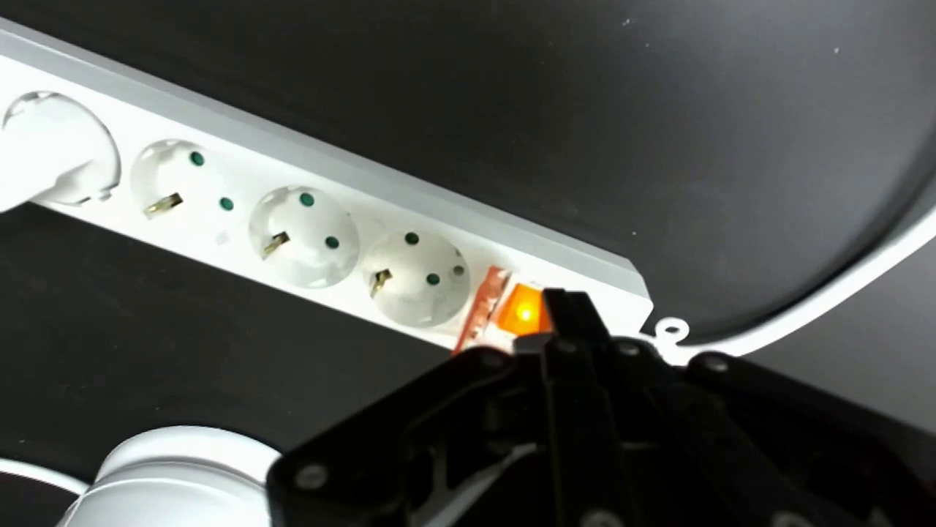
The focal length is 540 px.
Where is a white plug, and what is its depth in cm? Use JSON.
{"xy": [50, 153], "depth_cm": 17.1}
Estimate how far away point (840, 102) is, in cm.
20.0
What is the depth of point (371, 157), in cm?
21.7
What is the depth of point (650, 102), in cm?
20.3
